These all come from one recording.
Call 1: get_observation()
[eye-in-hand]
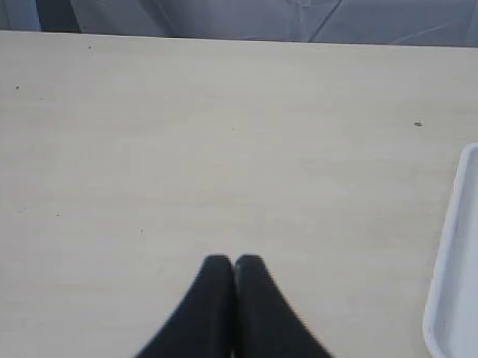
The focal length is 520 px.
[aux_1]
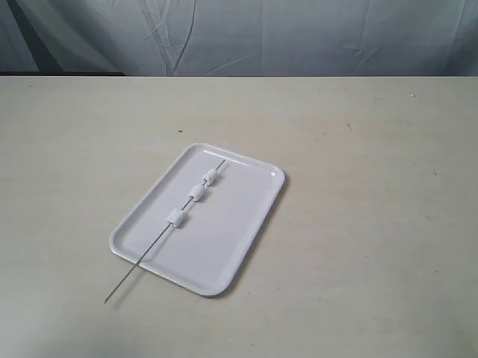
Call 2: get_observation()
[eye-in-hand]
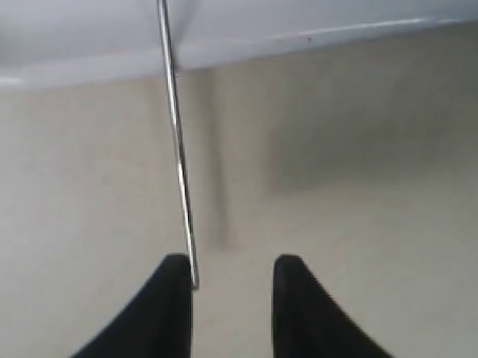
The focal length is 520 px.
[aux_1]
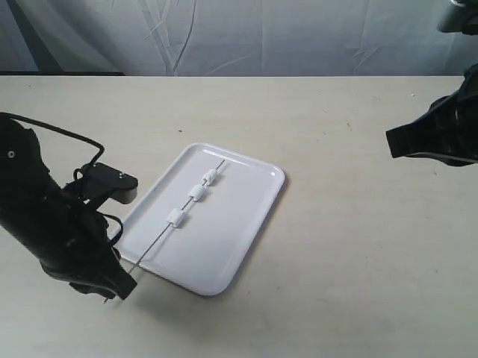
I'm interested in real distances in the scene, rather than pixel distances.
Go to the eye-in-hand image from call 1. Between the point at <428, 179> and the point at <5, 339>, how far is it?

33.5 cm

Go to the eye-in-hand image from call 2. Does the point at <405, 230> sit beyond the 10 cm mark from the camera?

yes

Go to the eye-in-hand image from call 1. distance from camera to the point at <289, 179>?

43.3 cm

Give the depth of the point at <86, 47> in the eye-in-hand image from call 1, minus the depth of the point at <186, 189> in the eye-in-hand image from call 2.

47.5 cm

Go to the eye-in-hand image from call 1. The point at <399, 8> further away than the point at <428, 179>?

yes

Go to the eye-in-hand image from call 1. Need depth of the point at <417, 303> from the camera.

33.6 cm

